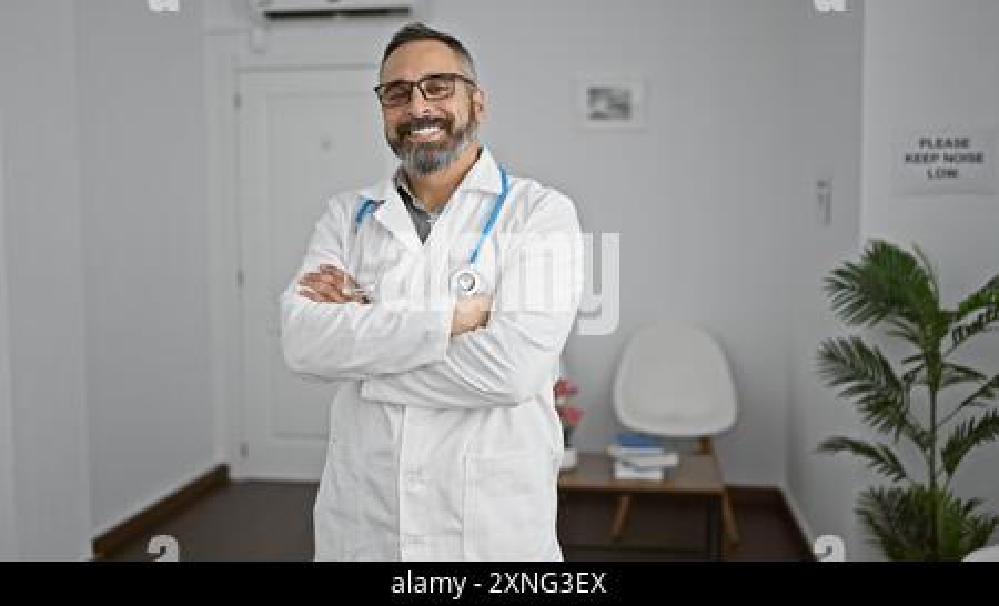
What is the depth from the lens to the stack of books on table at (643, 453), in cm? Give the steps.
Edges: (607, 453), (678, 453)
True span across the view ~ 20.3 cm
Apparent span = 678 - 607 = 71 px
Focal length ~ 880 px
Depth = focal length * true span / apparent span = 880 * 20.3 / 71 = 251.6 cm
